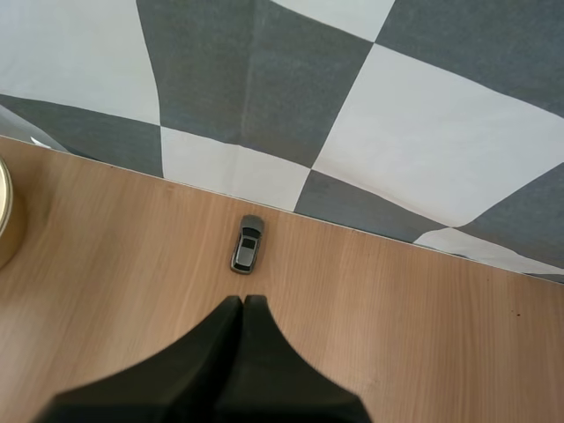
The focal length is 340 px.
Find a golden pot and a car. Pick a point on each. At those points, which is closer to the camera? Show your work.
Golden pot: at (12, 211), depth ≈ 32.5 cm
Car: at (251, 226), depth ≈ 38.3 cm
Compare the depths: 32.5 < 38.3
Answer: golden pot
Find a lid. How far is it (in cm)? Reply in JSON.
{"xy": [4, 175], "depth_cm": 30.2}
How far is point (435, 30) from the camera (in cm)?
19.1
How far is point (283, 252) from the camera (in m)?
0.399
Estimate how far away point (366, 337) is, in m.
0.386
